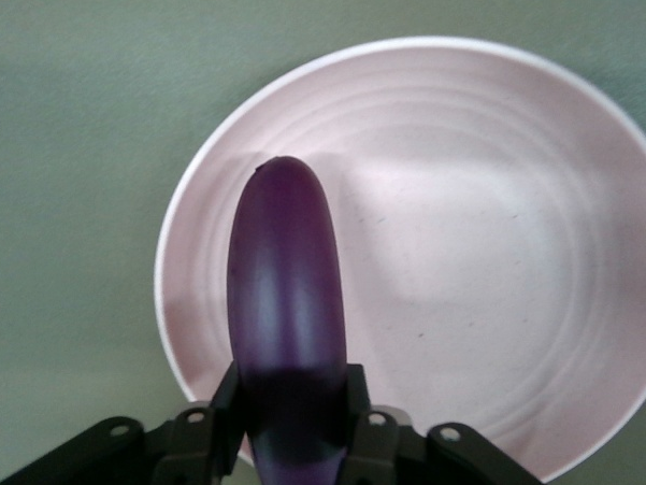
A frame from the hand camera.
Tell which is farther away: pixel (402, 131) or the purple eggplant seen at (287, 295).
Pixel (402, 131)
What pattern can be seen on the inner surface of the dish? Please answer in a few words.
Faint concentric circular ridges
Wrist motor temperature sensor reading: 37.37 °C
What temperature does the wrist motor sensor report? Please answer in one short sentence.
The wrist motor sensor reports a temperature of 37.37 °C.
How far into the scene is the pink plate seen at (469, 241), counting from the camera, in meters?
0.170 m
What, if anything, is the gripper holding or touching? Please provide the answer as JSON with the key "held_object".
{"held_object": "purple eggplant"}
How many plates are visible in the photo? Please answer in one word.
One
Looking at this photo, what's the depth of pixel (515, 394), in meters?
0.188 m
